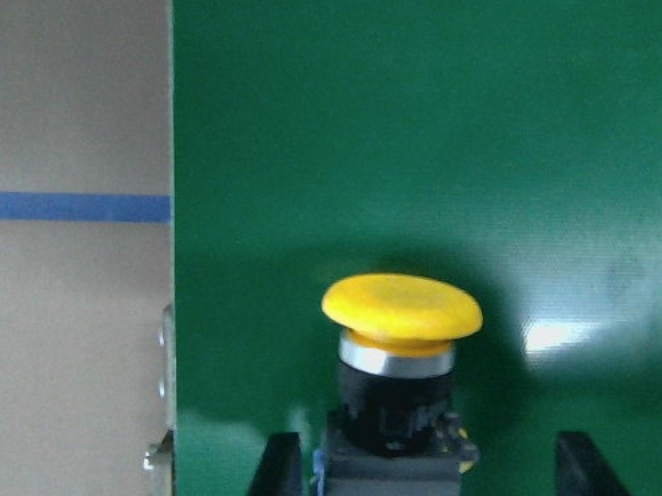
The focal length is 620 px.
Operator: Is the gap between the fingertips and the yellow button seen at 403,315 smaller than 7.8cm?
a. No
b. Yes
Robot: b. Yes
